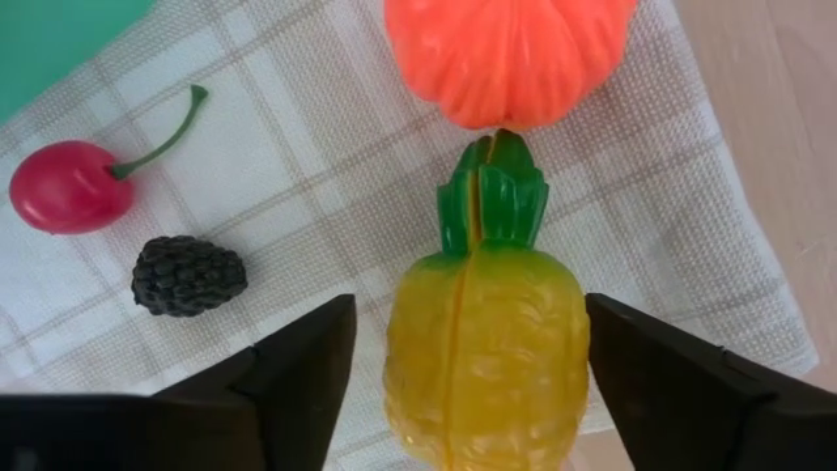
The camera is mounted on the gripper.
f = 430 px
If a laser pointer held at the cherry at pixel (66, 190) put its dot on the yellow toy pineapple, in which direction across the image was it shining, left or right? Right
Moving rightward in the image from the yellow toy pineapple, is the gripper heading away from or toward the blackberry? Away from
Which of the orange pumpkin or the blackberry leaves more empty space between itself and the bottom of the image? The orange pumpkin
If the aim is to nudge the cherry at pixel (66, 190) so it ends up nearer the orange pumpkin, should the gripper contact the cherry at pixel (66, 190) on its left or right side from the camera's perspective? Left
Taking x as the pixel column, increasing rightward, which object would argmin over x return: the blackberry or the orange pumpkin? The blackberry
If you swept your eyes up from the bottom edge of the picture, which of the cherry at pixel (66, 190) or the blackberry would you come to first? The blackberry
